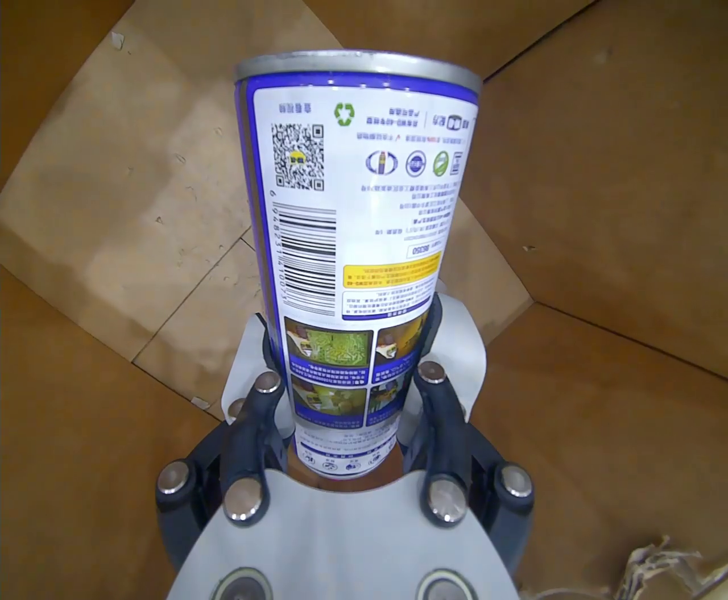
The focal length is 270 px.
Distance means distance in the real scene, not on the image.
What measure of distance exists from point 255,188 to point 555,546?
174mm

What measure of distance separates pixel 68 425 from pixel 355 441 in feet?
0.529

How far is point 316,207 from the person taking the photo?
6.0 cm

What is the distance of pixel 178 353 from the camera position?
0.589ft

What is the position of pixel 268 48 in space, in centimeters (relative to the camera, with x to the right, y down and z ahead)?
(-4.7, -13.3, 13.7)

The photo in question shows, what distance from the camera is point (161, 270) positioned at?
163 mm

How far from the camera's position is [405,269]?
71mm

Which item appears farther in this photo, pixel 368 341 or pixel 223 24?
pixel 223 24

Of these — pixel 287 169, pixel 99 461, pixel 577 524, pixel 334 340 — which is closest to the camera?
pixel 287 169

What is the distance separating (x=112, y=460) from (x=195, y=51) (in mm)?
223

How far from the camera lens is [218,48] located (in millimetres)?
134

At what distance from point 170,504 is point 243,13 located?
0.208 meters

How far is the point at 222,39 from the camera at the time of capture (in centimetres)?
13.3

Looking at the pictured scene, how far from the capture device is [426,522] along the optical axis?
0.057m

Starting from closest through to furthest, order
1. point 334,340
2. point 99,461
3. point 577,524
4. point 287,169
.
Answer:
1. point 287,169
2. point 334,340
3. point 577,524
4. point 99,461

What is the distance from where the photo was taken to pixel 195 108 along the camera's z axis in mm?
141

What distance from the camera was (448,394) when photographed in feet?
0.255

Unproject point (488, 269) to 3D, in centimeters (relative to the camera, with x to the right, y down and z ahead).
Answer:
(9.3, -2.1, 19.3)

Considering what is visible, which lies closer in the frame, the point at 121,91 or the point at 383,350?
the point at 383,350

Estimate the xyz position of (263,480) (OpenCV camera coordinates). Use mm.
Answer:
(-21, 41, 62)

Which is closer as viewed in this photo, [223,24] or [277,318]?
[277,318]

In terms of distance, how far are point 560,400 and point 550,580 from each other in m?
0.080

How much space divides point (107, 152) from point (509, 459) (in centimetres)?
27.5
